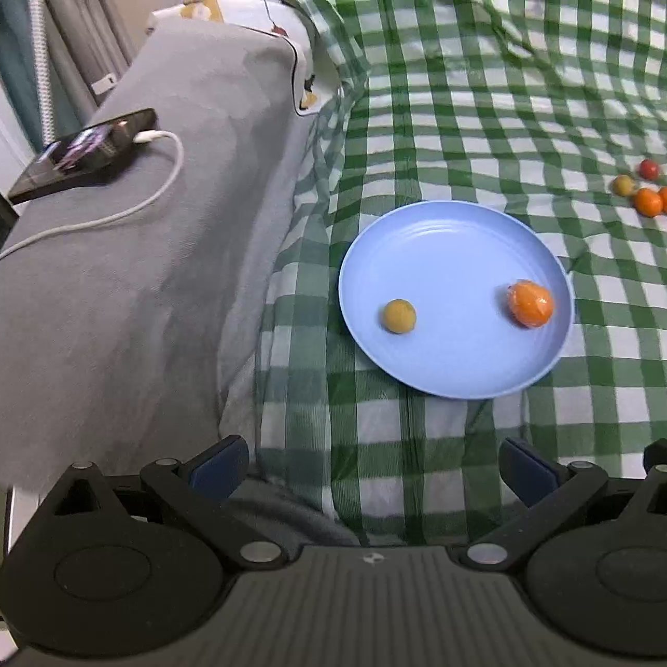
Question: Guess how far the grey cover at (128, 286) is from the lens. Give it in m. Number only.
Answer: 0.197

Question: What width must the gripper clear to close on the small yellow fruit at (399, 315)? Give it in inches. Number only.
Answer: 1.1

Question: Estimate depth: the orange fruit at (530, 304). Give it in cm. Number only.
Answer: 29.4

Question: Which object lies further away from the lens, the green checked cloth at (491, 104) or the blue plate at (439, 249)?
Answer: green checked cloth

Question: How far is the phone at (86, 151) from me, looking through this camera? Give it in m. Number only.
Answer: 0.204

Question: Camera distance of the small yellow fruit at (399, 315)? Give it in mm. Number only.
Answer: 297

